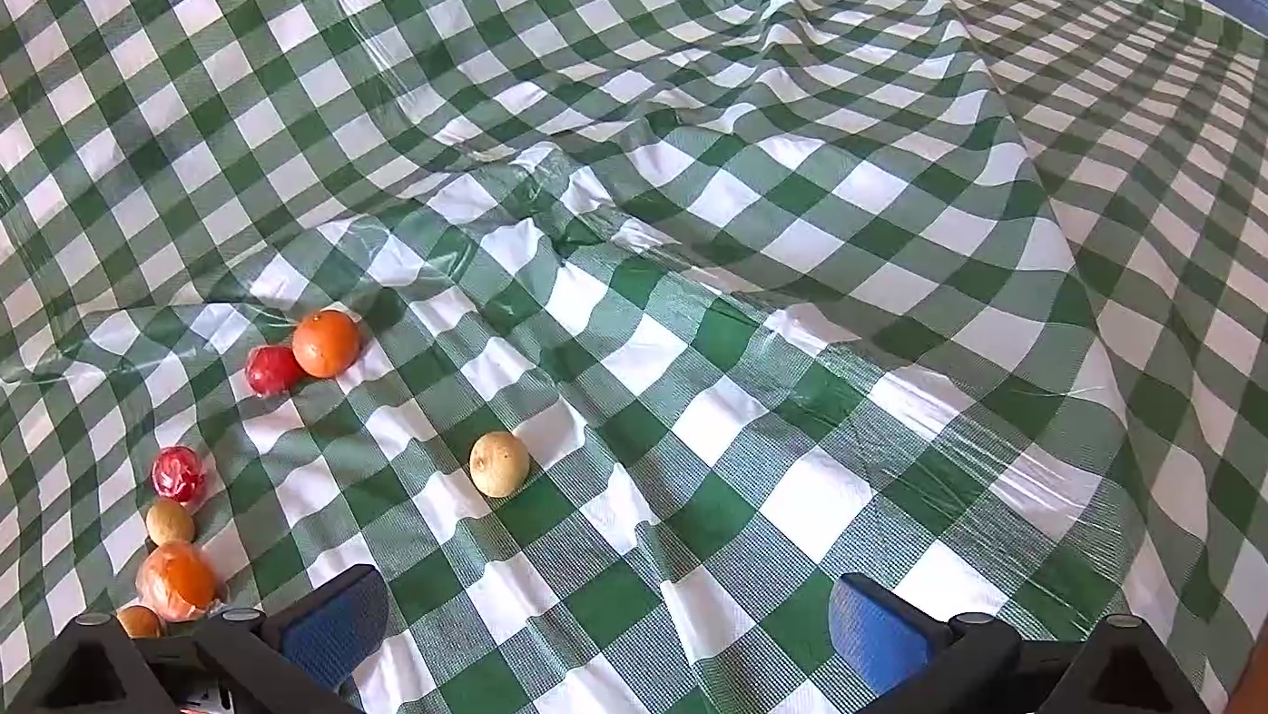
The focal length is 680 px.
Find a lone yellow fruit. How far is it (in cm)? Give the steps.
Pixel: (499, 463)
Opposite edges: (479, 438), (518, 490)
Span in the image = √((518 - 479)² + (490 - 438)²) = 65 px
True span ≈ 2.6 cm
Distance from the camera = focal length · true span / span in the image = 680 · 2.6 / 65 = 27.2 cm
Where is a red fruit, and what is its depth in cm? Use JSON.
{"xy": [273, 370], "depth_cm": 34.2}
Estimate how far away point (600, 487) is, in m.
0.266
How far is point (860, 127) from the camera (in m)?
0.377
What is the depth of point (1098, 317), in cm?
24.3
